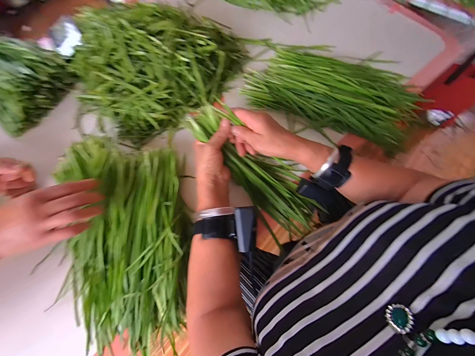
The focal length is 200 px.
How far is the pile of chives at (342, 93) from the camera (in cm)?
46.6
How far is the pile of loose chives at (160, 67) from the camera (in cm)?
45.2
